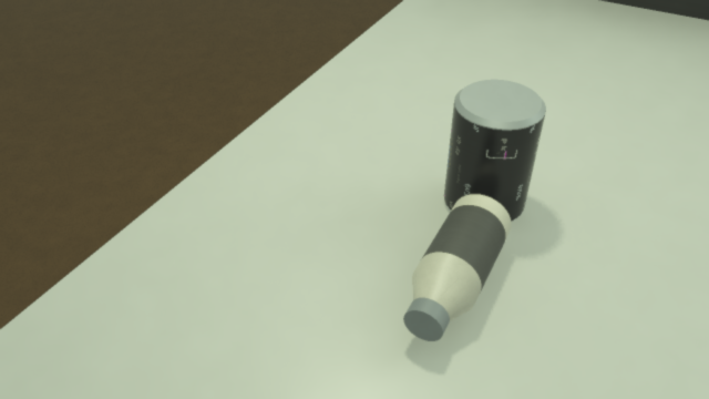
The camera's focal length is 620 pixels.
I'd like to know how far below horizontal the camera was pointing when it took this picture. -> 40°
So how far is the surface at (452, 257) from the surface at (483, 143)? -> 10.1 cm
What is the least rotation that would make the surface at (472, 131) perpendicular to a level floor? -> 0°
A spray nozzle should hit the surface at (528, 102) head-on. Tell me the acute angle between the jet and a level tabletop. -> 90°
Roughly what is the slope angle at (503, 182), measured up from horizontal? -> 90°
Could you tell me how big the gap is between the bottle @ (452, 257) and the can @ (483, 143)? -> 1.4 cm
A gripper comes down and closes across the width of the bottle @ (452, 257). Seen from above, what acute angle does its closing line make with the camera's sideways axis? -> 28°
